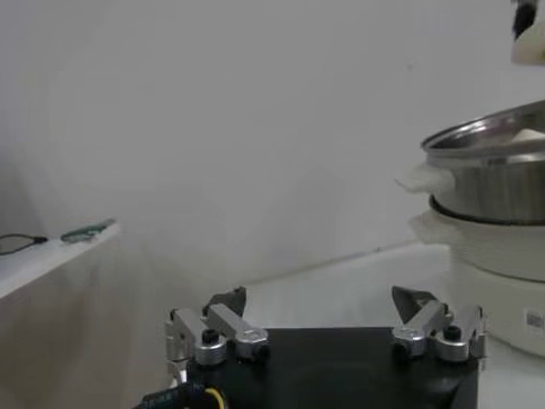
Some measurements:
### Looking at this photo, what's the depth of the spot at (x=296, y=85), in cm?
68.2 cm.

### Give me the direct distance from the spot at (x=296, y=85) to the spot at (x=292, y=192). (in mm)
203 mm.

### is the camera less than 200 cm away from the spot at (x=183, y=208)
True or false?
True.

